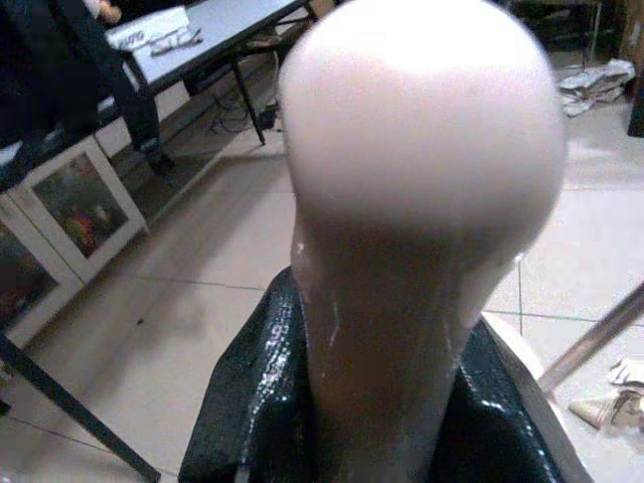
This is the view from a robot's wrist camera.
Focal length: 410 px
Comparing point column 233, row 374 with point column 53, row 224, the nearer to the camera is point column 233, row 374.
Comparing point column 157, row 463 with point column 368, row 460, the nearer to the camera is point column 368, row 460.
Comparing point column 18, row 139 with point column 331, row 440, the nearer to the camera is point column 331, row 440.
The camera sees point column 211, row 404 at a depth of 2.4 inches.
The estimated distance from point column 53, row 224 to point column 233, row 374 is 54.4 inches.
